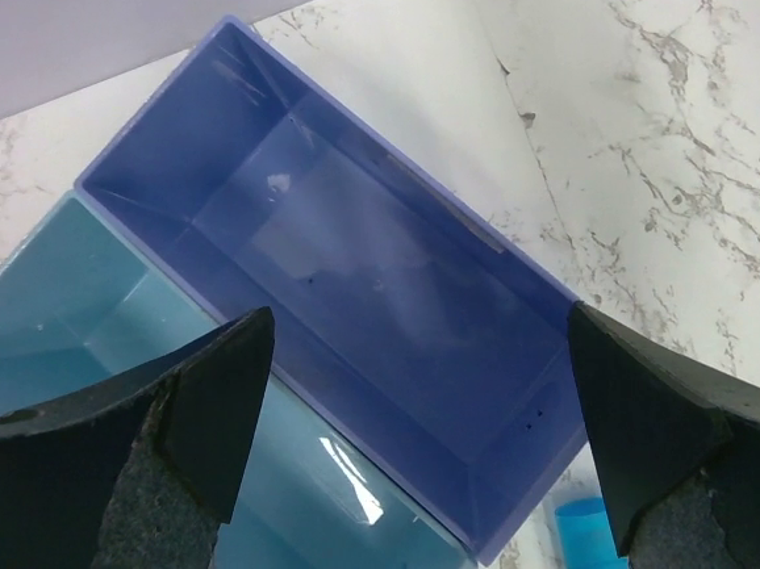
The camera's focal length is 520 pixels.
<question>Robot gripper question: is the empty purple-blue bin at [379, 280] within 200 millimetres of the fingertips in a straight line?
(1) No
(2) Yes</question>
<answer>(2)</answer>
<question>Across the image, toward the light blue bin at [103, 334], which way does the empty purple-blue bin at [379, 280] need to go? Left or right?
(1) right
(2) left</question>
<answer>(2)</answer>
